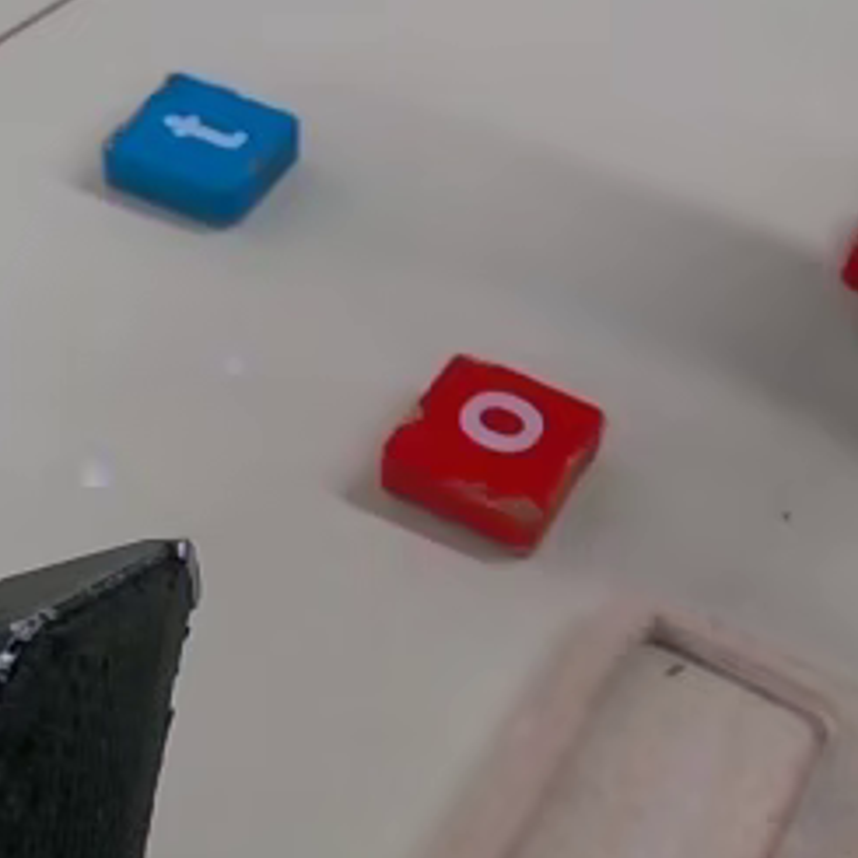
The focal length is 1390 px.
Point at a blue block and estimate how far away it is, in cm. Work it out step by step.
Position in the image: (204, 152)
Edges: (129, 123), (274, 177)
Size in the image = √((274 - 129)² + (177 - 123)²) = 155 px
Physical size ≈ 3.1 cm
Distance from the camera = focal length × physical size / size in the image = 1390 × 3.1 / 155 = 27.8 cm
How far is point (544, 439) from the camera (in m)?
0.24
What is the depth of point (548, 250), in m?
0.29
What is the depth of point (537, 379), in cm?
25.1
